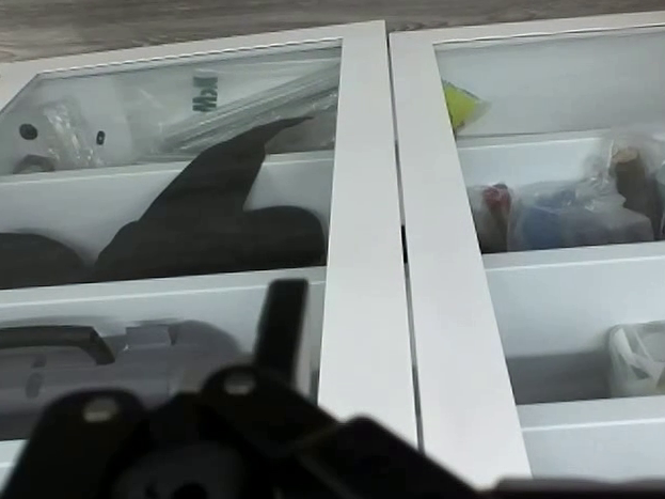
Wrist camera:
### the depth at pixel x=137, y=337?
~760 millimeters.

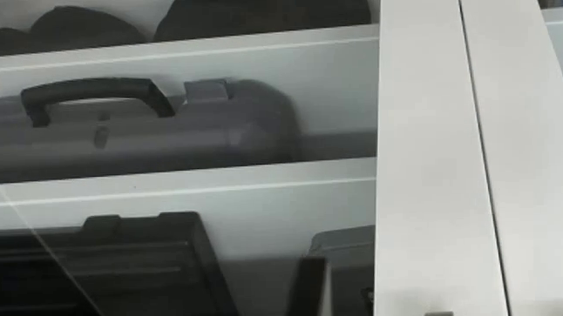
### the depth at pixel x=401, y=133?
~412 millimeters.

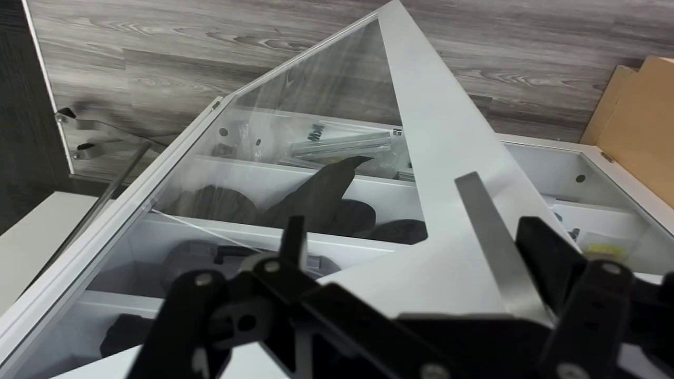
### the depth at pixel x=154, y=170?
~823 millimeters.

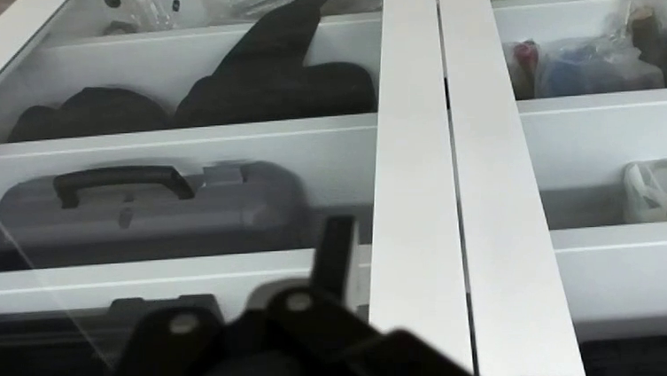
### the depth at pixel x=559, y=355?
~393 millimeters.

